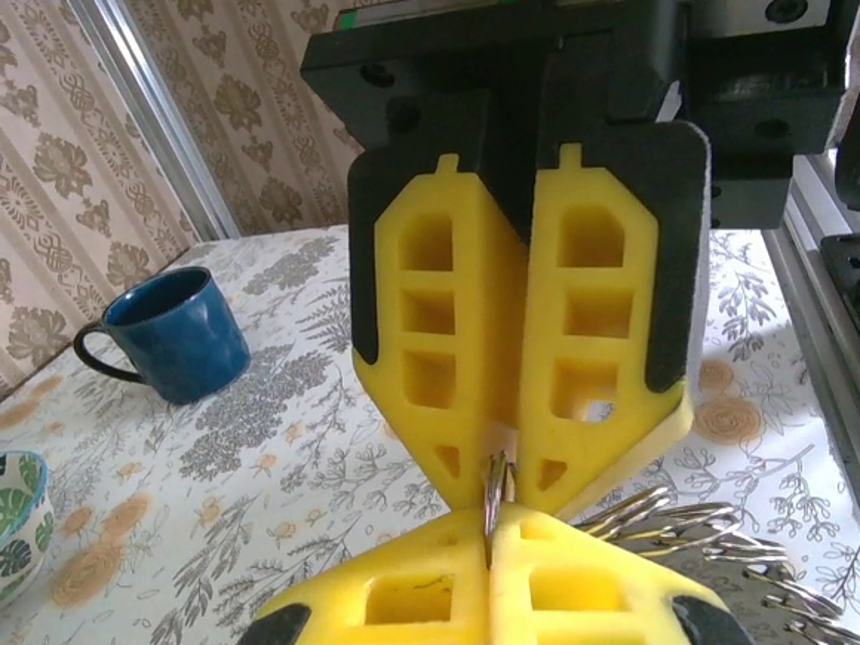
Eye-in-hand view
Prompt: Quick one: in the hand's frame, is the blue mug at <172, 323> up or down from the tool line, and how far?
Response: 11.9 cm down

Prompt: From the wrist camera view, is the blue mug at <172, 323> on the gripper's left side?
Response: yep

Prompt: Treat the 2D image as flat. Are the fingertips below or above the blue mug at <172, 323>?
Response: below

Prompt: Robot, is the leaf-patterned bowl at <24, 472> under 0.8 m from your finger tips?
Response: yep

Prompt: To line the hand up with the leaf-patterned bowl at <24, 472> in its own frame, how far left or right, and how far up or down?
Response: 30.3 cm to the left; 18.1 cm down

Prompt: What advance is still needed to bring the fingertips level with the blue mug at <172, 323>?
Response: about 32.3 cm

